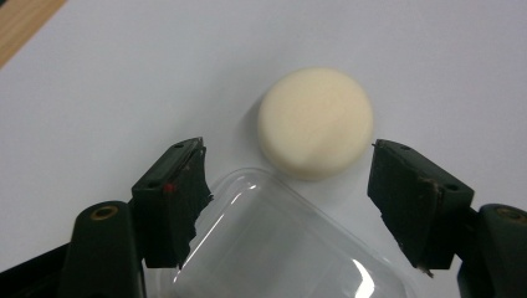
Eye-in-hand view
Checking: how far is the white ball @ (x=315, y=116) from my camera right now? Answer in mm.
approximately 149mm
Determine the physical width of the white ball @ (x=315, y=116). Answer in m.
approximately 0.062m
